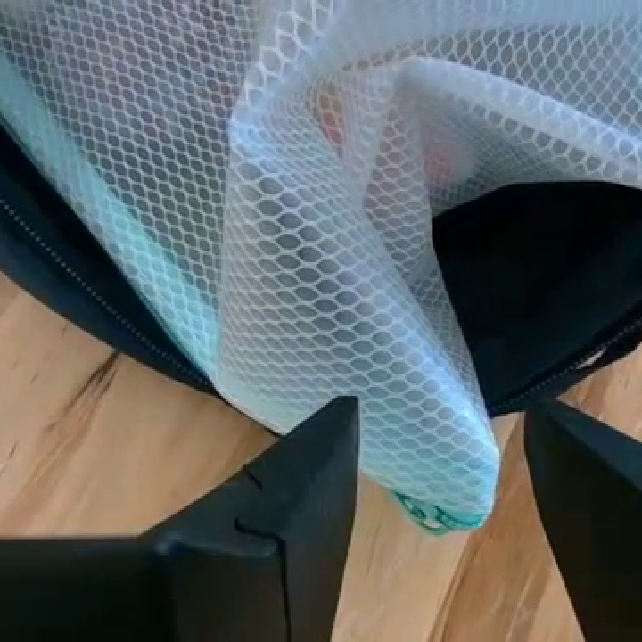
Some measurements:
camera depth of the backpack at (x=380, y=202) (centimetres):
14
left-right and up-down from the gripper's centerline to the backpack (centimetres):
left 1 and up 4
